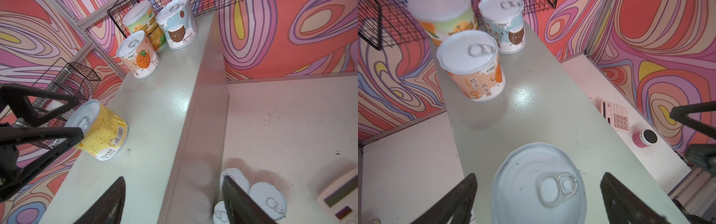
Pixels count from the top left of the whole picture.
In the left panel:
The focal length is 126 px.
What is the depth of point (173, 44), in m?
0.286
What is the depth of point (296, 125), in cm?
40.9
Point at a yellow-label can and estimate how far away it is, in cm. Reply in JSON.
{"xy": [104, 132], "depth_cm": 18.5}
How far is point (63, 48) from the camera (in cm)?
63.3
